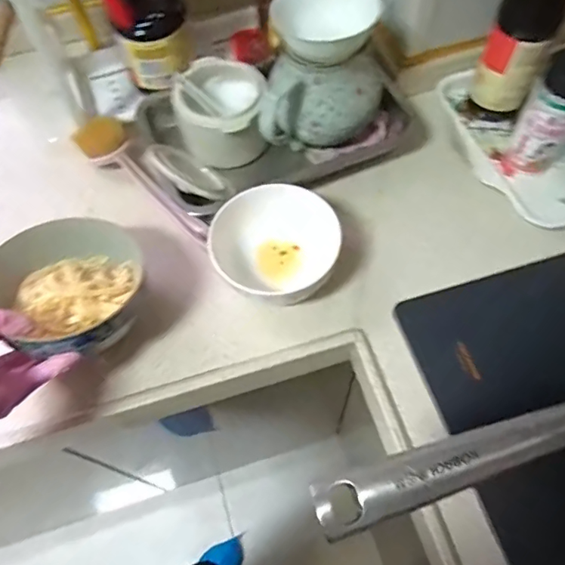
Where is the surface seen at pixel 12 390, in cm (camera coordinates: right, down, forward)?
(-22.3, 8.9, 41.2)

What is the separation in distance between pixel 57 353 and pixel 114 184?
0.885 ft

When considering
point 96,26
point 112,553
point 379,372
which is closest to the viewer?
point 379,372

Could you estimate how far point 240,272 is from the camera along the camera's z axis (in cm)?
55.0

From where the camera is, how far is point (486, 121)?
2.119 feet

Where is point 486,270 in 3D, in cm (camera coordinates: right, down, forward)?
(22.8, -1.4, 56.0)

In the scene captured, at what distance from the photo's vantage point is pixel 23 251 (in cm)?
49.1

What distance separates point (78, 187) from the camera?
2.038ft

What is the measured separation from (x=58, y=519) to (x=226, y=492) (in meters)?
0.432

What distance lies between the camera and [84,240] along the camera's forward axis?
51.9 cm

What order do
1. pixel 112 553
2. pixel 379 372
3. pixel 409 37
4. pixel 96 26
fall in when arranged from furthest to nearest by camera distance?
1. pixel 112 553
2. pixel 96 26
3. pixel 409 37
4. pixel 379 372

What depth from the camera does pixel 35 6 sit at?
0.577m

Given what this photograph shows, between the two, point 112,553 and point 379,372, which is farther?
point 112,553

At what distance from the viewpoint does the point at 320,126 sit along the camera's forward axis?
0.574 metres

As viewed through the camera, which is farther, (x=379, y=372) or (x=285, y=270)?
(x=285, y=270)

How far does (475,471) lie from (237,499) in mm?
1061

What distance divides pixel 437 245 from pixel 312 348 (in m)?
0.194

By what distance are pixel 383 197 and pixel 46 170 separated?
0.422 metres

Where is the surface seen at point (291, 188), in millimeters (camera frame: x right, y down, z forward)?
(9, -103, 545)

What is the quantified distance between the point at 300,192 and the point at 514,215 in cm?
25.4

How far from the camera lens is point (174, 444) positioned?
4.128 feet

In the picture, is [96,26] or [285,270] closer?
[285,270]

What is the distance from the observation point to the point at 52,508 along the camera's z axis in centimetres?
126.1
